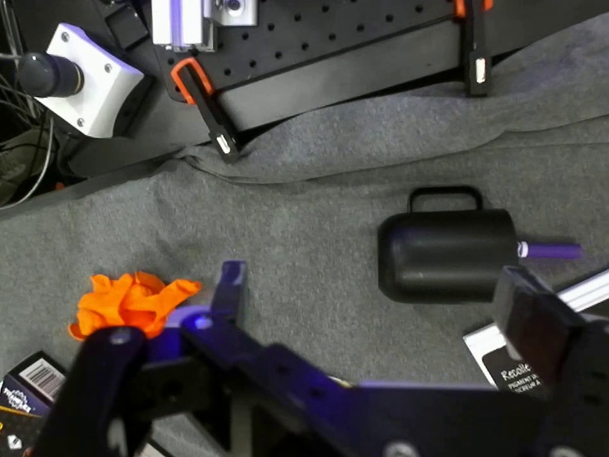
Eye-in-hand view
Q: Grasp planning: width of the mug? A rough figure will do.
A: 11 centimeters.
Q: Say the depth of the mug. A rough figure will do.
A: 38 centimeters.
